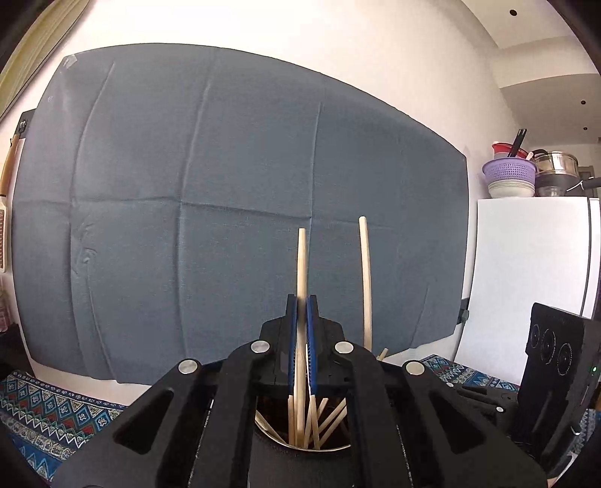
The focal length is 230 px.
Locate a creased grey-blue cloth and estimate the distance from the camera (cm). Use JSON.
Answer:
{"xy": [225, 188], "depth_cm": 32.2}

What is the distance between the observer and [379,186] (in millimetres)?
441

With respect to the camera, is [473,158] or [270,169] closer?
[270,169]

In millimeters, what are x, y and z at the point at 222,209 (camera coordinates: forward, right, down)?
(322, -111, -52)

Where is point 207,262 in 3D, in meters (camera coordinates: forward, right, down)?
(0.317, -0.133, 0.026)

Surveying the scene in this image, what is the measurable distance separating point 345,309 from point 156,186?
385mm

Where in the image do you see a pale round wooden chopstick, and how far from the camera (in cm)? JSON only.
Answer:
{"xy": [301, 263], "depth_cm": 14.3}

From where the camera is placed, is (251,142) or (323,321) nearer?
(323,321)

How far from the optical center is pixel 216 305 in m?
0.326

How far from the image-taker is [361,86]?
1.368 ft

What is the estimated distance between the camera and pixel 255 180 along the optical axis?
340mm

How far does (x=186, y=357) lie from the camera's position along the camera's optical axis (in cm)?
30.9

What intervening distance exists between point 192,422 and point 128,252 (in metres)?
0.308

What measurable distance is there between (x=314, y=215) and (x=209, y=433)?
14.17 inches

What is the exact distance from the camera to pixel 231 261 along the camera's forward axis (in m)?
0.332

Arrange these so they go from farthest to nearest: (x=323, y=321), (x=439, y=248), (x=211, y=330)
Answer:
(x=439, y=248), (x=211, y=330), (x=323, y=321)

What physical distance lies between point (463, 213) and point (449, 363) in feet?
1.508

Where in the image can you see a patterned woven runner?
(45, 398)

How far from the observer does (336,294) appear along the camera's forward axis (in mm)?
410

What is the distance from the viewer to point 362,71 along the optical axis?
1.370 feet

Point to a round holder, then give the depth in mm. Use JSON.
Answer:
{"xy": [271, 432], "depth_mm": 118}
